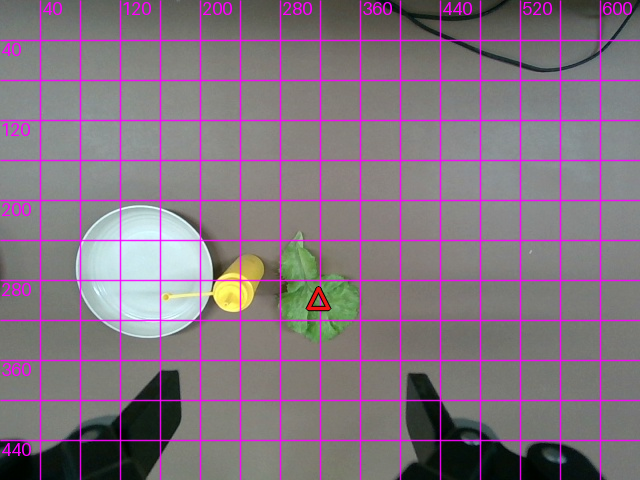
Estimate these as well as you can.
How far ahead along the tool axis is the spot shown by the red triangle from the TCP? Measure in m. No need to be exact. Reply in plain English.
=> 0.42 m ahead.
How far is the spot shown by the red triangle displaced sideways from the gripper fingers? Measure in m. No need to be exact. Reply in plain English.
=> For the spot shown by the red triangle: 0.01 m to the right.
